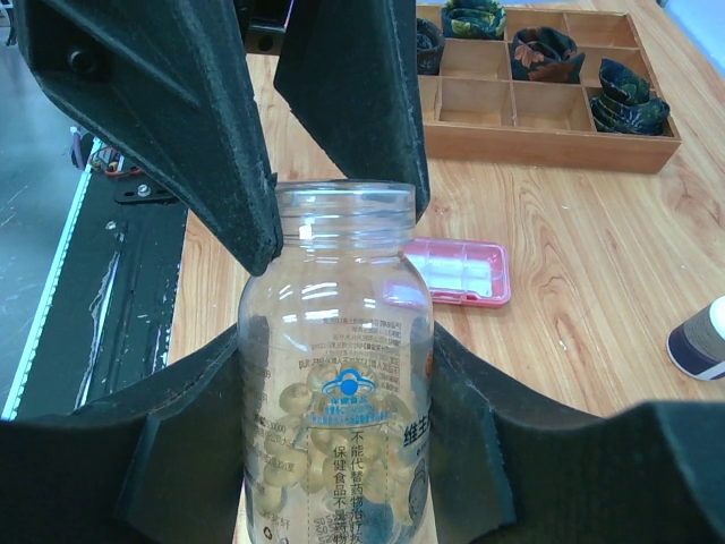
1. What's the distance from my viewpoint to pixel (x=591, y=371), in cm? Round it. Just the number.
38
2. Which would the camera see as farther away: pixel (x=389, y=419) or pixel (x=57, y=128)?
pixel (x=57, y=128)
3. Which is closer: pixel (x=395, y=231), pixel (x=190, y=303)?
pixel (x=395, y=231)
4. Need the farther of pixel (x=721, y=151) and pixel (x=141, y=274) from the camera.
pixel (x=721, y=151)
